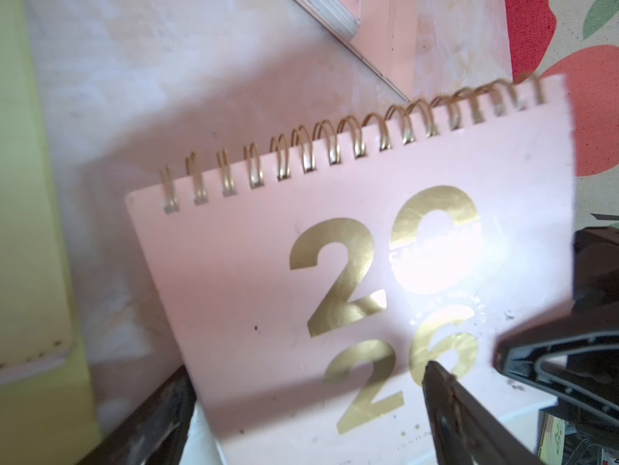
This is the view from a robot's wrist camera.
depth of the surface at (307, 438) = 10 cm
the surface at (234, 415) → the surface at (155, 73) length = 11 cm
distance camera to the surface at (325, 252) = 8 cm
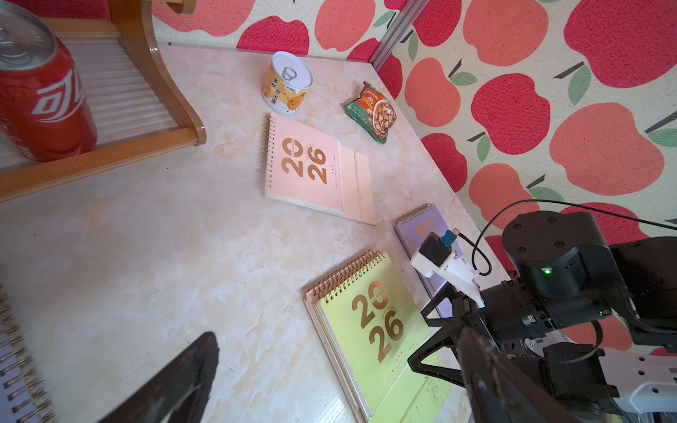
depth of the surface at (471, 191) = 69 cm
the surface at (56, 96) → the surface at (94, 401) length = 22 cm
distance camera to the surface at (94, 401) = 19 cm
